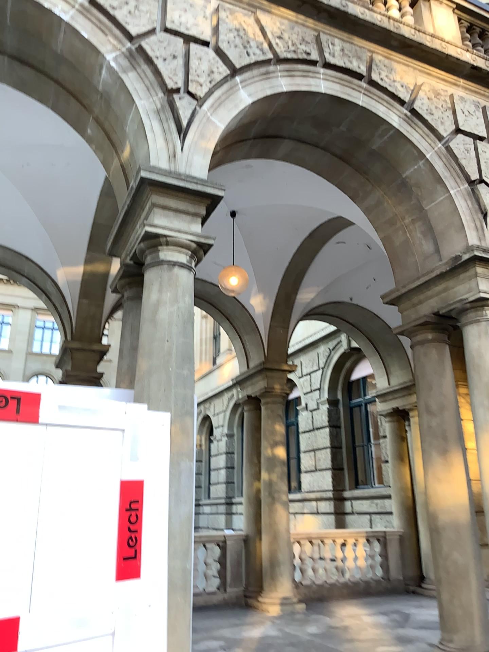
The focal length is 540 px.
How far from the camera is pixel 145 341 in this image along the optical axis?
3.55m

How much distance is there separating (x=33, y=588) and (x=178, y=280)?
1.97 m

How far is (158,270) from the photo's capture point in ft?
12.4

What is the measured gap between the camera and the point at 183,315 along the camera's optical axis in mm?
3580

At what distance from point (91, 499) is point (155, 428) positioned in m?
0.51

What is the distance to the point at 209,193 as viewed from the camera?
3.83m

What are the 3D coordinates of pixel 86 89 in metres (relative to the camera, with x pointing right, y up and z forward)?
(-1.26, 1.85, 4.37)

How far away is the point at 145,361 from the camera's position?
3.48 meters

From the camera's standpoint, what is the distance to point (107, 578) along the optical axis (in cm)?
274

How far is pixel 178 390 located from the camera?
3.37 metres

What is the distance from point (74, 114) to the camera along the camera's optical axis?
469cm

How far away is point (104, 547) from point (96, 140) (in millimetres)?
3418

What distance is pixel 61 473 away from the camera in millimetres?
2691

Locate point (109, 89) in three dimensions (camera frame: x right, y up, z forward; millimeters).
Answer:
(-1014, 1741, 4105)

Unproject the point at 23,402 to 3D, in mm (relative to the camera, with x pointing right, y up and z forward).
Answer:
(-1074, -406, 2641)
